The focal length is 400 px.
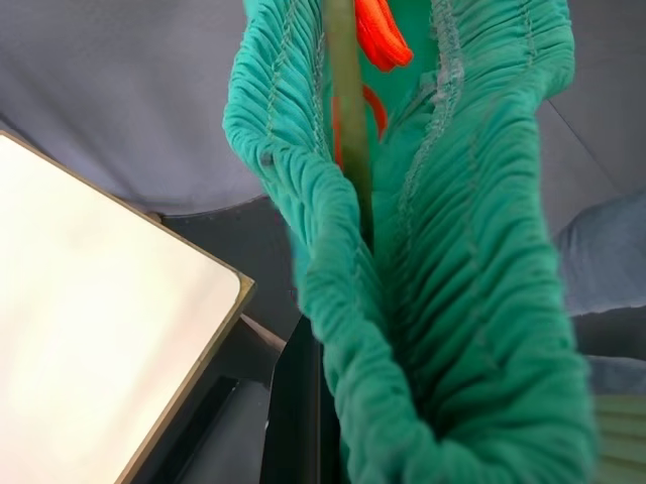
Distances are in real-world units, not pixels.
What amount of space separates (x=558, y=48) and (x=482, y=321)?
0.246 ft

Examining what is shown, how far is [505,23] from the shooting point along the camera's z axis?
0.105 m

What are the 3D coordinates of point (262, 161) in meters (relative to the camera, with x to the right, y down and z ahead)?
(-0.011, -0.017, 0.081)

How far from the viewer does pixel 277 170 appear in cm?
7.9

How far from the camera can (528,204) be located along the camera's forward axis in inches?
2.78

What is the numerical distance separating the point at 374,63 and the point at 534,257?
2.64 inches

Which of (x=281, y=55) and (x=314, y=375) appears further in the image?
(x=281, y=55)

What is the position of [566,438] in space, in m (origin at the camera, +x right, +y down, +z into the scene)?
(0.036, 0.028, 0.056)

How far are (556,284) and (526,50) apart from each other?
6.6cm

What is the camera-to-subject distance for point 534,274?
6.8cm

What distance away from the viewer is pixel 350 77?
99 mm

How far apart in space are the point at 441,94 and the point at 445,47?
1.8cm

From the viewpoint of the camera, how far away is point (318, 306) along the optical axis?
0.203ft

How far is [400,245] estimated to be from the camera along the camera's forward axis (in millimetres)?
80

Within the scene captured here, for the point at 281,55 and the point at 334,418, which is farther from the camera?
the point at 281,55

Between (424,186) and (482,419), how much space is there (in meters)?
0.046

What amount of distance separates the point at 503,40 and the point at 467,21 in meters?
0.015

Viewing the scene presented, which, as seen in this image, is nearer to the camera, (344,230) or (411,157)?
(344,230)

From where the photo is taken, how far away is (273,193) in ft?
0.268

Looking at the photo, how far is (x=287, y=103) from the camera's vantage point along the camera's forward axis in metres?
0.101

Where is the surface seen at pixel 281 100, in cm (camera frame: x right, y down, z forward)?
(-0.9, -3.7, 10.2)
